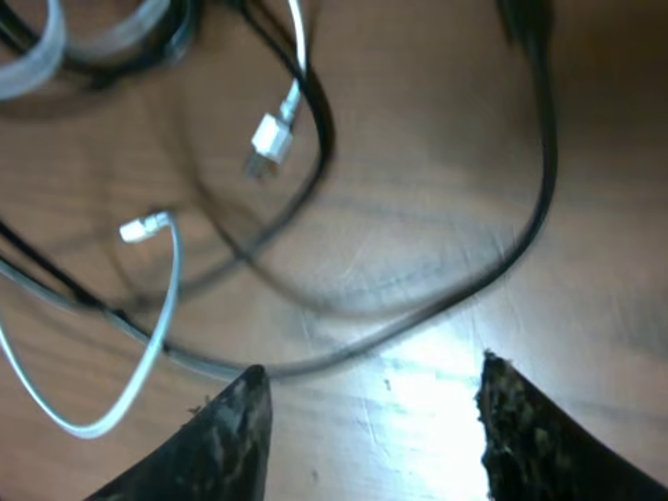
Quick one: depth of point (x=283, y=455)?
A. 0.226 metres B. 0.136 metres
A
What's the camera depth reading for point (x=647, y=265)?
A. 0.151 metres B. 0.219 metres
A
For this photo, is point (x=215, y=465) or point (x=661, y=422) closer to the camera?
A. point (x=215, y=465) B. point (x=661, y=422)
A
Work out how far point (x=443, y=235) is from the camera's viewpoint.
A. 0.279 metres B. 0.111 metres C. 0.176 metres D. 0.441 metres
C
